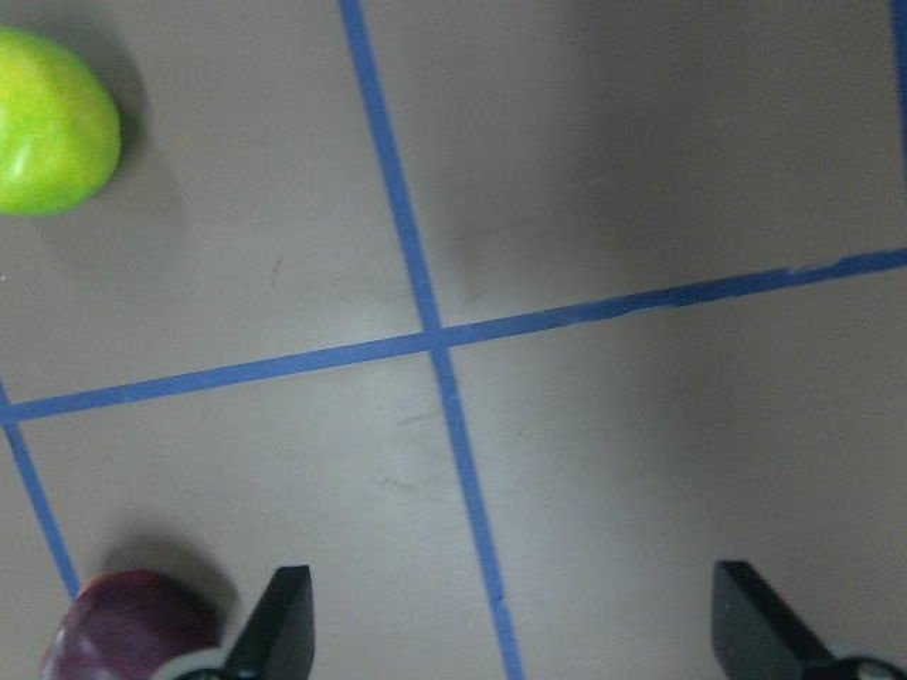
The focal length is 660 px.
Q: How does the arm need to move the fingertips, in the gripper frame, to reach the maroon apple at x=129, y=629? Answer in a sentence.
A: It needs 6.9 inches to the left, 4.0 inches down and 6.0 inches forward.
